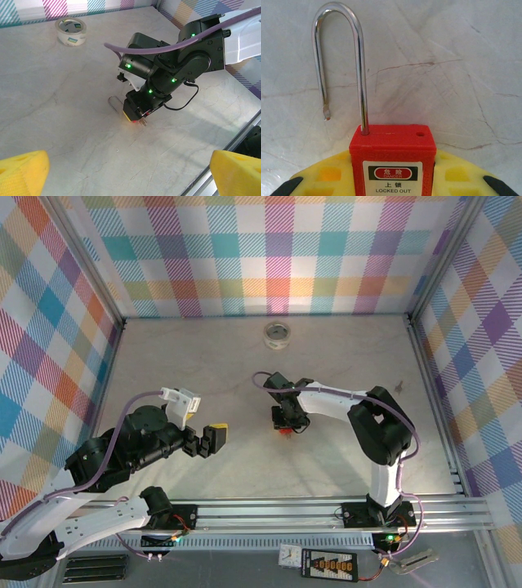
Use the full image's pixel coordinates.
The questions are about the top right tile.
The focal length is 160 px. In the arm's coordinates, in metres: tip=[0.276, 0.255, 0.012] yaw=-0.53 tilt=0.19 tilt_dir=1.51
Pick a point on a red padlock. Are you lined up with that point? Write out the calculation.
Red padlock: pixel (393, 164)
Going straight down, the gripper lands at: (392, 159)
Gap right in the picture ≈ 0.003 m
Gap up in the picture ≈ 0.013 m (measured parallel to the ground, though from here the point appears below the landing spot)
Picture right, in the arm's axes = (cos(yaw), sin(yaw)) = (cos(-0.53), sin(-0.53)) = (0.863, -0.506)
Picture up, in the arm's axes = (-sin(yaw), cos(yaw)) = (0.506, 0.863)
Move = gap right × picture right + gap up × picture up = 0.003 × (0.863, -0.506) + 0.013 × (0.506, 0.863) = (0.009, 0.010) m
New position = tip + move = (0.276, 0.255) + (0.009, 0.010) = (0.285, 0.265) m
Length of the move = √(0.009² + 0.010²) = 0.013 m
Lined up (within 0.02 m)? 0.013 < 0.02, so yes
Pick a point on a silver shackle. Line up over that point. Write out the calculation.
Silver shackle: pixel (361, 81)
Going straight down, the gripper lands at: (392, 159)
Gap right in the picture ≈ -0.014 m
Gap up in the picture ≈ 0.046 m
Picture right, in the arm's axes = (cos(yaw), sin(yaw)) = (cos(-0.53), sin(-0.53)) = (0.863, -0.506)
Picture up, in the arm's axes = (-sin(yaw), cos(yaw)) = (0.506, 0.863)
Move = gap right × picture right + gap up × picture up = -0.014 × (0.863, -0.506) + 0.046 × (0.506, 0.863) = (0.011, 0.047) m
New position = tip + move = (0.276, 0.255) + (0.011, 0.047) = (0.287, 0.302) m
Length of the move = √(0.011² + 0.047²) = 0.048 m
Already lined up (within 0.02 m)? 0.048 ≥ 0.02, so no
